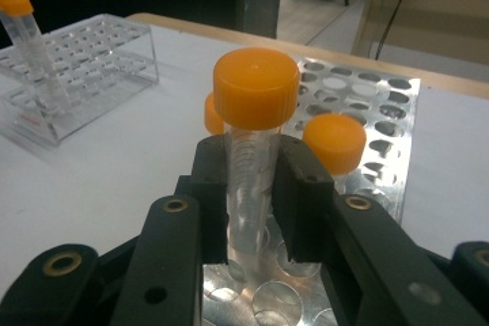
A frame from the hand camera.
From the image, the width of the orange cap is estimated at 19 millimeters.
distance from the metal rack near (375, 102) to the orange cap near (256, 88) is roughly 189 millimeters
